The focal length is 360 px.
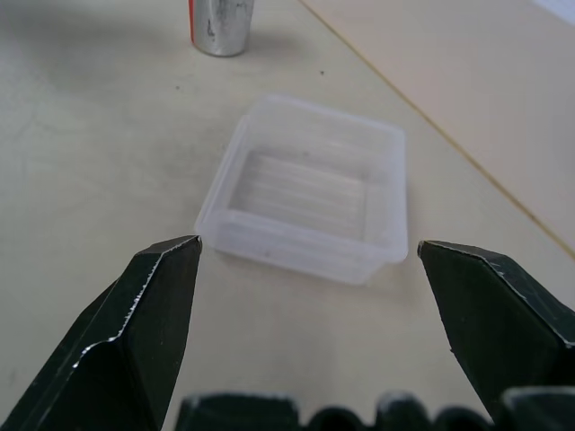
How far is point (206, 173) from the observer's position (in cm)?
23.7

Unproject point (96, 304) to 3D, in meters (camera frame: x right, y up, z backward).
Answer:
(-0.034, -0.016, -0.064)

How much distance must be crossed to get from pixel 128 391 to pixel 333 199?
0.646 feet

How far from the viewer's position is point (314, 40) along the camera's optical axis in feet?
1.223

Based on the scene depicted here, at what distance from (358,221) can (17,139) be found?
0.227 metres

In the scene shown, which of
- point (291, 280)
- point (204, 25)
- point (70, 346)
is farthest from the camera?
point (204, 25)

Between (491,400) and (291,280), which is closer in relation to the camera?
(491,400)

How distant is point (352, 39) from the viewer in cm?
38.6

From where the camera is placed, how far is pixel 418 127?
31.0cm

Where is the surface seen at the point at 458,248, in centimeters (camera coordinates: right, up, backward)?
(4.3, -0.8, -8.7)

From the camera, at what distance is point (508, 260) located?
7.4cm

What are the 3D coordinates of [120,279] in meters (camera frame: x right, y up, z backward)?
(-0.032, -0.013, -0.069)

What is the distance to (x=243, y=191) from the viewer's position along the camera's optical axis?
230 millimetres

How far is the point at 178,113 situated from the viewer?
0.880 ft

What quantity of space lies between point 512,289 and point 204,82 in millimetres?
286

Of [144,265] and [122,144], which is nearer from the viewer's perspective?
[144,265]

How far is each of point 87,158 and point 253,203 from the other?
11.2cm

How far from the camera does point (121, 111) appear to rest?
0.259 m

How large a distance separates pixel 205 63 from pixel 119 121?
10.3 centimetres

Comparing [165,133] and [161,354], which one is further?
[165,133]

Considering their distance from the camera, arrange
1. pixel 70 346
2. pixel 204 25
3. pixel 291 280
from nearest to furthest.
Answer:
pixel 70 346 < pixel 291 280 < pixel 204 25

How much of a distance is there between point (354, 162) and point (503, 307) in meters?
0.204

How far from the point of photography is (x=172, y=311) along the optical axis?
7.7cm
